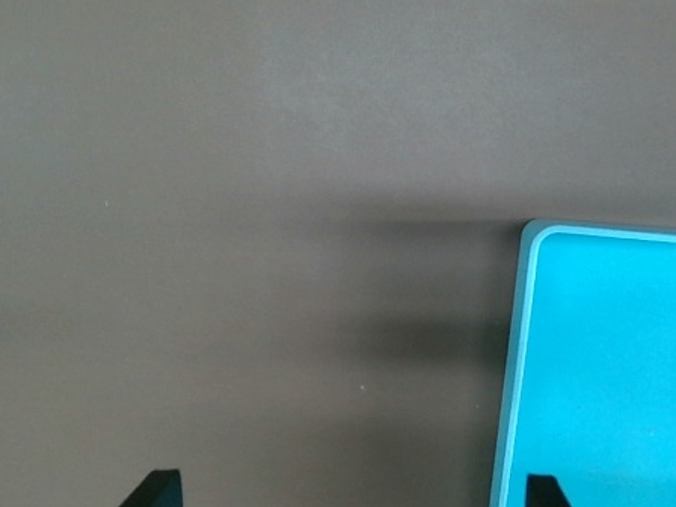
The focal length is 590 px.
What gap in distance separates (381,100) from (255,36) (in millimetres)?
95

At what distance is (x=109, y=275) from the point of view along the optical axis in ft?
1.521

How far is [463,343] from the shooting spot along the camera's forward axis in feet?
1.389

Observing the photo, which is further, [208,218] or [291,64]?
[208,218]

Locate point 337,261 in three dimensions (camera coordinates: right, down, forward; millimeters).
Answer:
(0, 6, 429)

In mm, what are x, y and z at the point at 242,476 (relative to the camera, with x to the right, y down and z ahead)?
(-77, 181, 477)

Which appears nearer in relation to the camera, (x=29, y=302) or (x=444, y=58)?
(x=444, y=58)

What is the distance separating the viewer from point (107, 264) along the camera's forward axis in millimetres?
462

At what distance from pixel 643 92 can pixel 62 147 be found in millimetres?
411

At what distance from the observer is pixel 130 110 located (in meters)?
0.436

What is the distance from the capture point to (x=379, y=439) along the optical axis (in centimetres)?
45.0

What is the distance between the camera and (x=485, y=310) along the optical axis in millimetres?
416

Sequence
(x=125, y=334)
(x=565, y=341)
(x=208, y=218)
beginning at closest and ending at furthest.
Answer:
1. (x=565, y=341)
2. (x=208, y=218)
3. (x=125, y=334)

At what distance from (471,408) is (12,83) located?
411mm

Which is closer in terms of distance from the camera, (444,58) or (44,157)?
(444,58)

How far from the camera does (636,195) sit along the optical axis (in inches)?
15.06

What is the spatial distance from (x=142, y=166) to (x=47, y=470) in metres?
0.275

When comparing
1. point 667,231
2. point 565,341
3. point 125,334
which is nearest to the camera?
point 667,231

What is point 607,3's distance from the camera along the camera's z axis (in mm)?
365

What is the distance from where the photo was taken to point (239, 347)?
456 mm

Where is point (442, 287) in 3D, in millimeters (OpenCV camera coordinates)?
(77, 25, 419)

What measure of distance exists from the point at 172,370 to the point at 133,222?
0.118 meters

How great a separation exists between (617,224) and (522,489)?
0.708 ft
